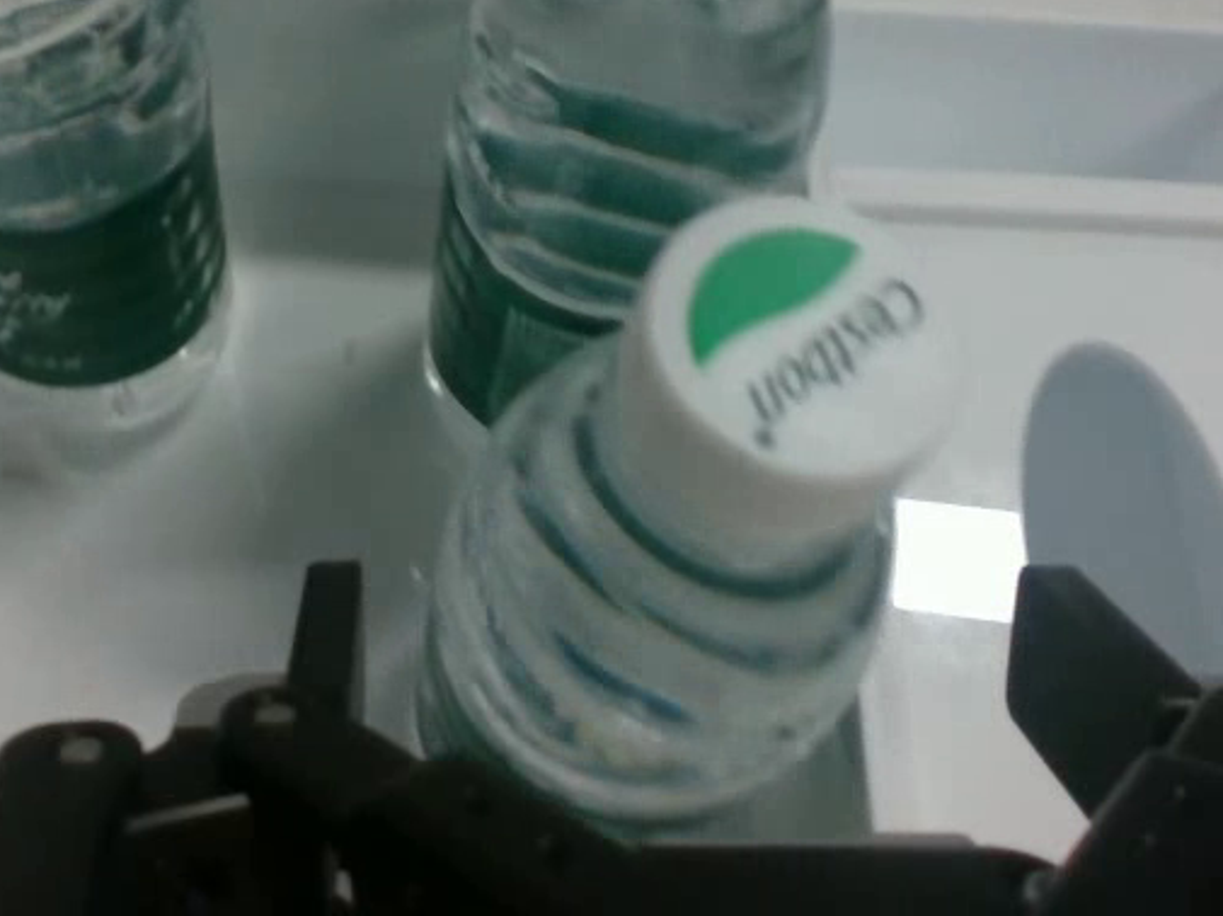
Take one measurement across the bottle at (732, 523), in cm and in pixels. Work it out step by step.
Real span ≈ 5.1 cm
Edges: (492, 438), (887, 578)
Span in the image = √((887 − 492)² + (578 − 438)²) = 419 px
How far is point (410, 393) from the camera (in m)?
0.334
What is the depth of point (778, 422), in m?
0.137
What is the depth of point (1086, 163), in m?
0.338
